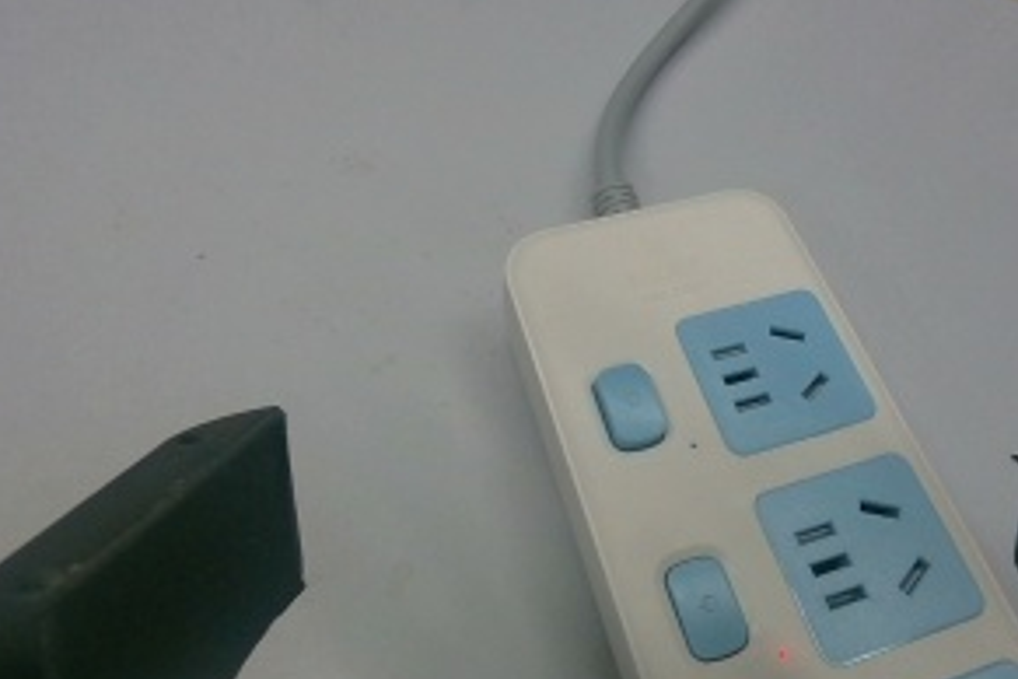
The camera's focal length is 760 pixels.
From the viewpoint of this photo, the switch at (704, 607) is 13.6 centimeters away.
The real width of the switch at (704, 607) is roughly 1.0 centimeters.
